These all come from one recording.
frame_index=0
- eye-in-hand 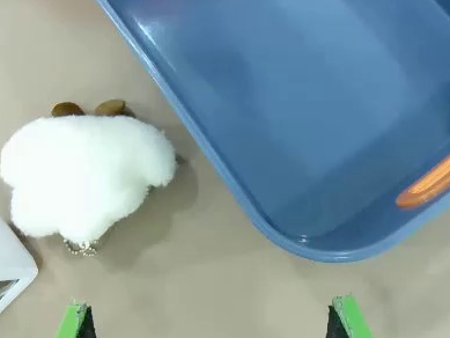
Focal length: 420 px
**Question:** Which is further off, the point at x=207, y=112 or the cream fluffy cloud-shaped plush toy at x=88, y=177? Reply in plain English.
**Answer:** It's the point at x=207, y=112.

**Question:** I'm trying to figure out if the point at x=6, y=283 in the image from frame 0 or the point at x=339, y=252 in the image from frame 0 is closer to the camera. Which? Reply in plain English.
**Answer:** The closer one is the point at x=339, y=252 in the image from frame 0.

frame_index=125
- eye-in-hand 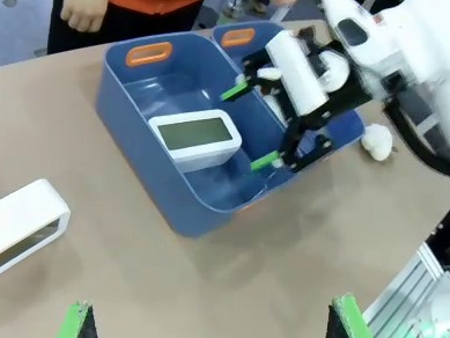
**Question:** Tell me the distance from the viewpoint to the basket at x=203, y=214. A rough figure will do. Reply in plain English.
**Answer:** That's 49 centimeters.

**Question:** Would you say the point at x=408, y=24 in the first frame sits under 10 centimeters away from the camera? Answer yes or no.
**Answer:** no

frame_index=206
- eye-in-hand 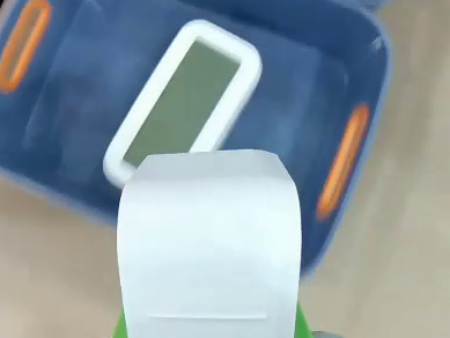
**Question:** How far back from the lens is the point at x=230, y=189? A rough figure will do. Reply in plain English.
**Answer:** Its depth is about 11 centimeters.

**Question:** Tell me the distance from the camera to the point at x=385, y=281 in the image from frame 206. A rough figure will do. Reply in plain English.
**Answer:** About 35 centimeters from the camera.

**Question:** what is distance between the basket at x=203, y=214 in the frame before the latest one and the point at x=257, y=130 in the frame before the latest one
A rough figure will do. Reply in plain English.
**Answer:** About 20 centimeters, straight-line.

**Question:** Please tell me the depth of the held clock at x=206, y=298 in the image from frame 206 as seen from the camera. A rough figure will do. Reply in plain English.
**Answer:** 11 centimeters or so.

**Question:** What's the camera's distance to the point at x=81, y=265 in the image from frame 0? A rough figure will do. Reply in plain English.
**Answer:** I'd say 25 centimeters.

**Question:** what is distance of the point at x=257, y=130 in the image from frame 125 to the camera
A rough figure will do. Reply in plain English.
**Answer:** The depth is 64 centimeters.

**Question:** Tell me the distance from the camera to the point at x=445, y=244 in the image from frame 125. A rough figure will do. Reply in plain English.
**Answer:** 206 centimeters.

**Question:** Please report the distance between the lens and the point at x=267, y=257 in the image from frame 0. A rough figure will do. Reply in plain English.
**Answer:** Its depth is about 24 centimeters.

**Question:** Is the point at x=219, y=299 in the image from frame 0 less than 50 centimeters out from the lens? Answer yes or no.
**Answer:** yes

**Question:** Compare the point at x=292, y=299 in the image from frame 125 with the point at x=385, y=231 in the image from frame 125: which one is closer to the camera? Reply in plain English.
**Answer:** The point at x=292, y=299 in the image from frame 125 is closest.

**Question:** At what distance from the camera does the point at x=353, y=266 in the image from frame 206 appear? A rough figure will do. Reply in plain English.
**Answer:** Maybe 35 centimeters.

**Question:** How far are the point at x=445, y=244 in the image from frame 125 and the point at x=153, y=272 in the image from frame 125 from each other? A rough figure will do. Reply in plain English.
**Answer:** 204 centimeters or so.

